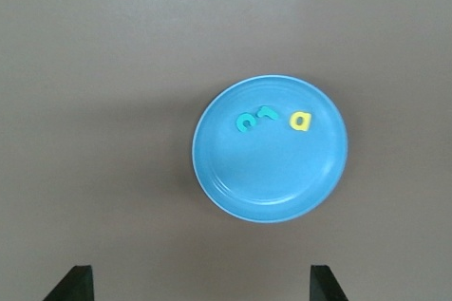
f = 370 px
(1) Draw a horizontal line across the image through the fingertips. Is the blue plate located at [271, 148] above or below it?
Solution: above
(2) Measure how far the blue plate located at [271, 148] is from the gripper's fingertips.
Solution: about 13.0 in
